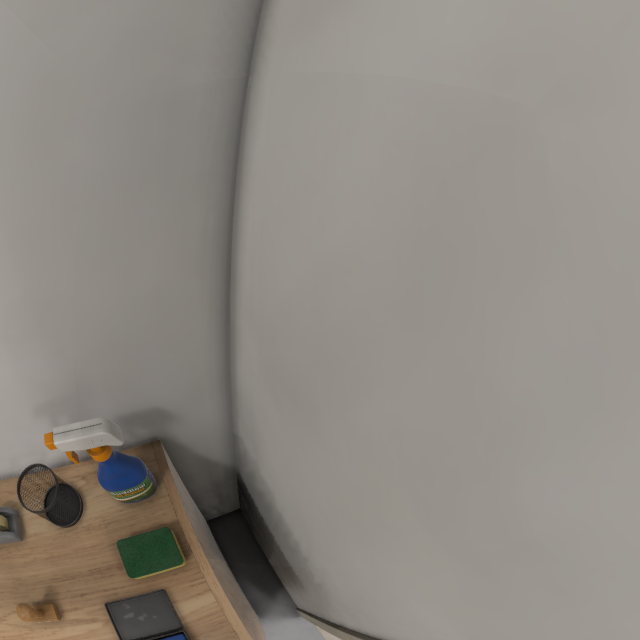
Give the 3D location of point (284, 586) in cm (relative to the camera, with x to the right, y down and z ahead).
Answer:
(-13.2, 98.9, 87.3)

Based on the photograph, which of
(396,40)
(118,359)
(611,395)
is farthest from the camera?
(118,359)

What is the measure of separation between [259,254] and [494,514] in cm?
26.0

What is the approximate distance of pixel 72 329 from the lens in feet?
0.92

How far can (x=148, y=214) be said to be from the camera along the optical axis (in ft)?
0.85

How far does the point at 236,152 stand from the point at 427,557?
37.2cm

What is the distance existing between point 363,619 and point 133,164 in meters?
0.60

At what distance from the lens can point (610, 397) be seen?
0.07 meters

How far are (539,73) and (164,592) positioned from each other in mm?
621

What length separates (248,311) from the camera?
0.34 metres

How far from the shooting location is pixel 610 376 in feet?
0.22

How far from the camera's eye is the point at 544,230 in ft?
0.26

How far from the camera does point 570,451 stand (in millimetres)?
82

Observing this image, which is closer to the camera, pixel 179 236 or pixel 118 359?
pixel 179 236

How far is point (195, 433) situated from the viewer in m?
0.55

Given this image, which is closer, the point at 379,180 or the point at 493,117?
the point at 493,117

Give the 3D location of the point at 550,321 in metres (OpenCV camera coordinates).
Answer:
(0.076, 0.000, 0.085)

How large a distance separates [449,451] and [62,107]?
35.4 cm

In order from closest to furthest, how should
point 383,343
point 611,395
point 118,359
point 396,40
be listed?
point 611,395 < point 396,40 < point 383,343 < point 118,359

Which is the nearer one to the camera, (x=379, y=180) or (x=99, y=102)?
(x=379, y=180)

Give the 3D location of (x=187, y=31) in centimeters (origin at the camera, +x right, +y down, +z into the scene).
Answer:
(-10.7, -23.4, 16.3)

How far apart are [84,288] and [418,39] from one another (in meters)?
0.35

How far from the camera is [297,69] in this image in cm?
16.2
